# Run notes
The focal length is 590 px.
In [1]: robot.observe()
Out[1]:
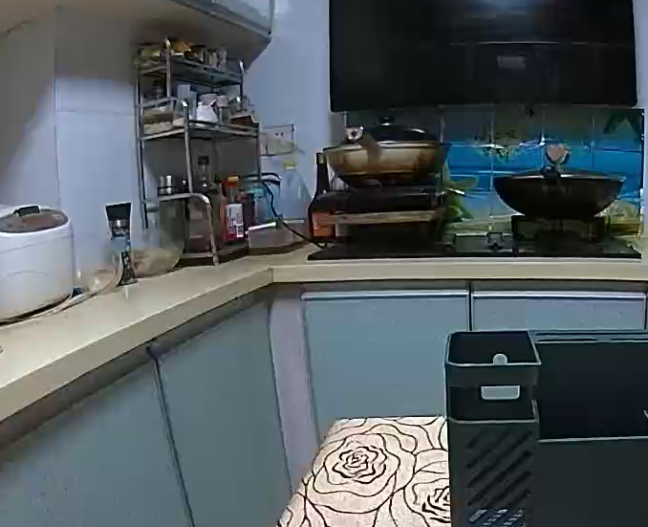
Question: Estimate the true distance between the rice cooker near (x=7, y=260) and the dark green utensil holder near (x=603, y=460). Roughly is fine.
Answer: approximately 100 centimeters

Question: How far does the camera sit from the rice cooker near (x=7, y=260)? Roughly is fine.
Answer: approximately 96 centimeters

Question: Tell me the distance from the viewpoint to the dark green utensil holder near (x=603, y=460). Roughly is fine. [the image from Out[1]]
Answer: approximately 31 centimeters

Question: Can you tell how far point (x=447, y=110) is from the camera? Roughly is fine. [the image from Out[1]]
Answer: approximately 167 centimeters

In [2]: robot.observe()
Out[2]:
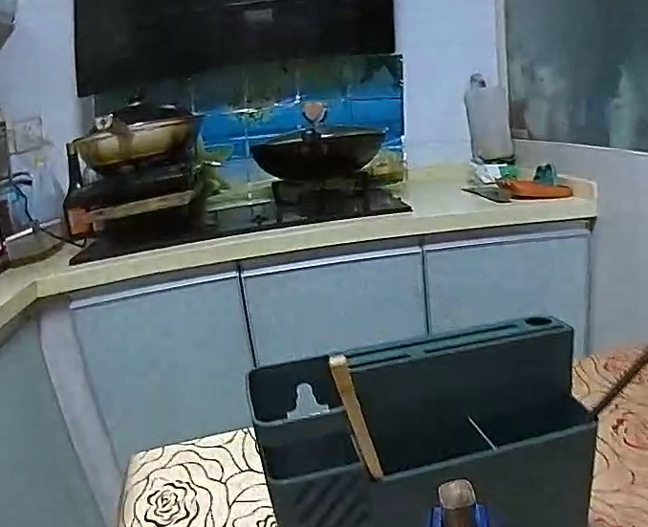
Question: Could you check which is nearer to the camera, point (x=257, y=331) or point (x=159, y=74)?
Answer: point (x=257, y=331)

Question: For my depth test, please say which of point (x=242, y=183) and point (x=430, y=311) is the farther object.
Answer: point (x=242, y=183)

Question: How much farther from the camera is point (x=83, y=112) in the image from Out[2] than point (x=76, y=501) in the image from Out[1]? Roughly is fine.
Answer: 88 centimeters

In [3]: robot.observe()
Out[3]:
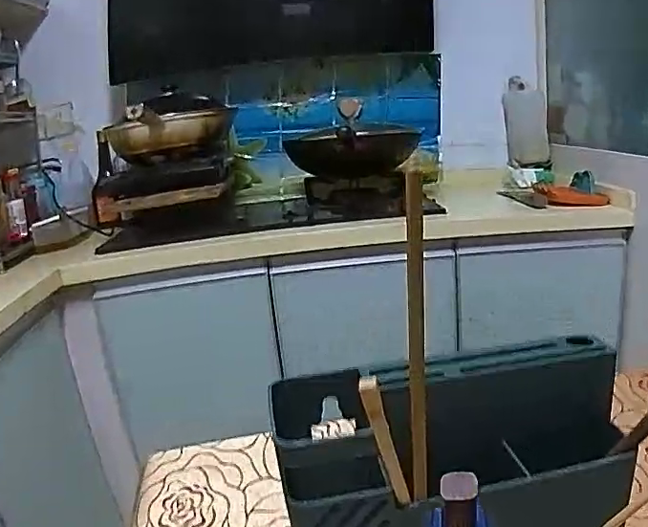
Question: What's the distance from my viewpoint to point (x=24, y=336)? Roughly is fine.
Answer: approximately 96 centimeters

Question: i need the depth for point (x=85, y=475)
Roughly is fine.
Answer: approximately 111 centimeters

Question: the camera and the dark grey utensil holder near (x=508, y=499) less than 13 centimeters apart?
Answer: no

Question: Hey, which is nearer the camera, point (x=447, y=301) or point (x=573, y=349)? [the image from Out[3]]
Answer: point (x=573, y=349)

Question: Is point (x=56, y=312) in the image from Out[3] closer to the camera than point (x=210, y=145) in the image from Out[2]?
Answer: yes

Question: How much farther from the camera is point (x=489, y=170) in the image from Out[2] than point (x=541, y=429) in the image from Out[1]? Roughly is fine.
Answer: 121 centimeters

